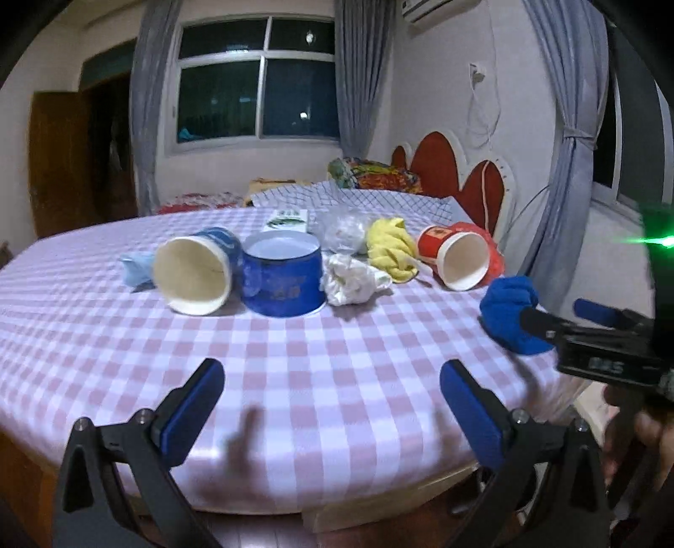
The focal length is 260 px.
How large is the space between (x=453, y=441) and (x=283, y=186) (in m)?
1.53

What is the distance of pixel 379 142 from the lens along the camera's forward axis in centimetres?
220.6

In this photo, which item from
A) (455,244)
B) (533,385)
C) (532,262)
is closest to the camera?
(533,385)

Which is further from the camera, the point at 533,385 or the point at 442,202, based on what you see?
the point at 442,202

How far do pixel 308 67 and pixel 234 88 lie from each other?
712 millimetres

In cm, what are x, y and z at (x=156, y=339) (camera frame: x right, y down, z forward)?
(-13.8, 4.3, 16.9)

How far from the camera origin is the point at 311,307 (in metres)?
0.22

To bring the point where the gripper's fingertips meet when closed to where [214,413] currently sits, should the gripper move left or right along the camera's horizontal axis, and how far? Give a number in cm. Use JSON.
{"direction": "left", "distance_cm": 6.6}

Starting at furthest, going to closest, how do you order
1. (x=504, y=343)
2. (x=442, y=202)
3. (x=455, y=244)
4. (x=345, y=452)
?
(x=442, y=202), (x=455, y=244), (x=504, y=343), (x=345, y=452)

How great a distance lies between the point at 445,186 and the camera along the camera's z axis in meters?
1.42

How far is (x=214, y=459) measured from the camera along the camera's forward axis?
0.10 m

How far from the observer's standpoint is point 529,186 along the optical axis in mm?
853

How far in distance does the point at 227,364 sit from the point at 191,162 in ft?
7.96

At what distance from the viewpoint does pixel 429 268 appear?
290 millimetres

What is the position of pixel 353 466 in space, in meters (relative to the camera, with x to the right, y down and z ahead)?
(0.013, 0.097, 0.113)

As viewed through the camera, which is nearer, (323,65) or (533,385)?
(533,385)

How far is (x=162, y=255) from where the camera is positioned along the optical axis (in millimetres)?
181

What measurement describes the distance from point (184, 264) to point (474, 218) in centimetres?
138.7

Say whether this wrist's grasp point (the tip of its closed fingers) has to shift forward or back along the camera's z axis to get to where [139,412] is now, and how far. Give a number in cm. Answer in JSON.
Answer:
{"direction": "back", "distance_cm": 7.0}

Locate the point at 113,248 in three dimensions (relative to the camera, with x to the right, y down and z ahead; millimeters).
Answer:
(-366, -61, 318)

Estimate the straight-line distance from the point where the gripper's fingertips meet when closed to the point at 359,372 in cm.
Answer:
4.4

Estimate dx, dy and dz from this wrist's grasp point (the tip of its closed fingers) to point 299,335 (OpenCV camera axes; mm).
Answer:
(-23, 3, 62)

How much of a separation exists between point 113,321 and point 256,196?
1371 millimetres

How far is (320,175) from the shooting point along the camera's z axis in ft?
7.53

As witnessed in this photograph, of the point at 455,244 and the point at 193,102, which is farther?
the point at 193,102

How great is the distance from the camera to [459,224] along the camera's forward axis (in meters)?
0.33

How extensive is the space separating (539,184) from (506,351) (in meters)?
1.11
